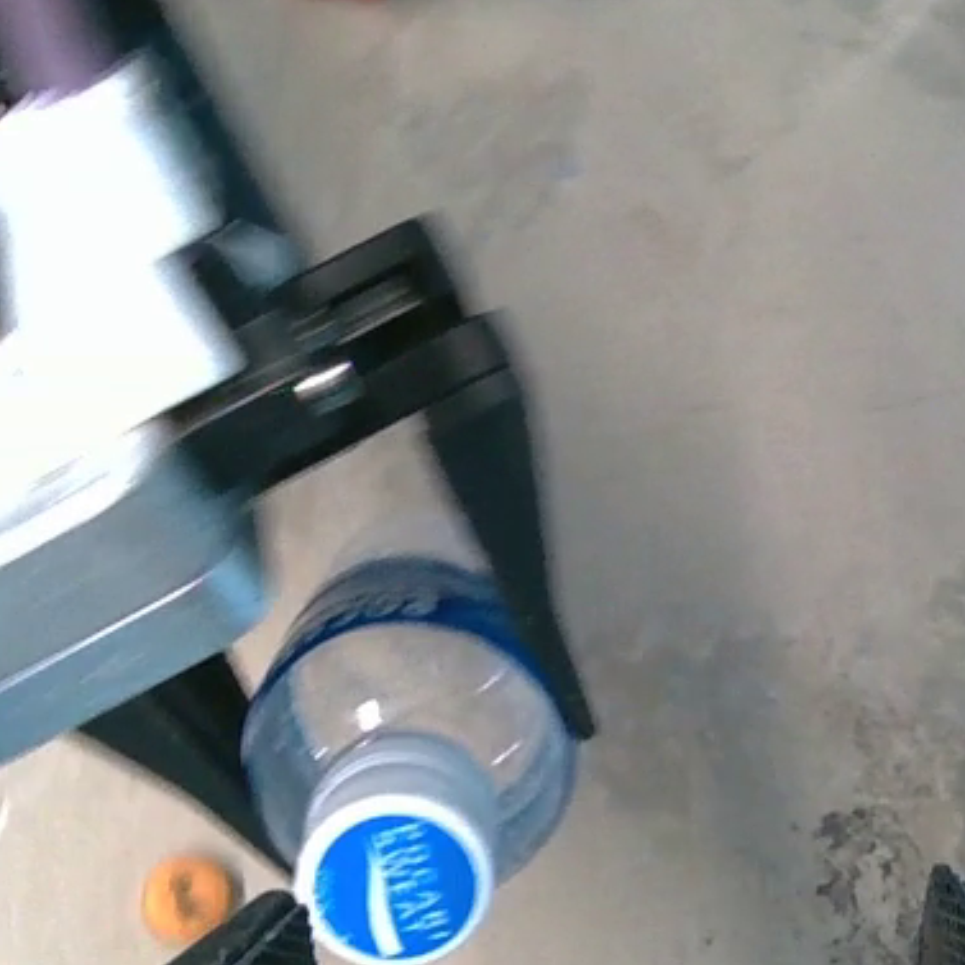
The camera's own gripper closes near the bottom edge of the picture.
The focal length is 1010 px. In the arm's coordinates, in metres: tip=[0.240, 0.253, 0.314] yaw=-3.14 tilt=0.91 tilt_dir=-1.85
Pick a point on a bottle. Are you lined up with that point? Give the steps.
Bottle: pixel (410, 756)
Spot straight below the gripper: (475, 960)
Gap right in the image ≈ -0.012 m
Gap up in the image ≈ 0.031 m
Image right, in the arm's axes = (cos(yaw), sin(yaw)) = (cos(-3.14), sin(-3.14)) = (-1.000, -0.002)
Image up, in the arm's axes = (-sin(yaw), cos(yaw)) = (0.002, -1.000)
Move = gap right × image right + gap up × image up = -0.012 × (-1.000, -0.002) + 0.031 × (0.002, -1.000) = (0.012, -0.031) m
New position = tip + move = (0.240, 0.253) + (0.012, -0.031) = (0.252, 0.222) m
Distance to move = √(0.012² + (-0.031)²) = 0.033 m
Lined up (within 0.02 m)? 0.033 ≥ 0.02, so no
